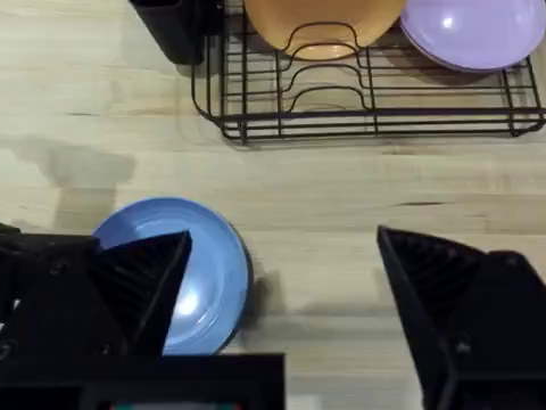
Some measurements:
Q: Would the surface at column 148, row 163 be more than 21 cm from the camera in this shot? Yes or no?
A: Yes.
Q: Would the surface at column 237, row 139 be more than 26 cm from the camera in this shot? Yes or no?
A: Yes.
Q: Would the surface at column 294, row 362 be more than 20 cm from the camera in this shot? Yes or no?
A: Yes.
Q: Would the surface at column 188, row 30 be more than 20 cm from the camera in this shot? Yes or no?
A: Yes.
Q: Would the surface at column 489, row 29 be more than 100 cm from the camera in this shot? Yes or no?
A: No.
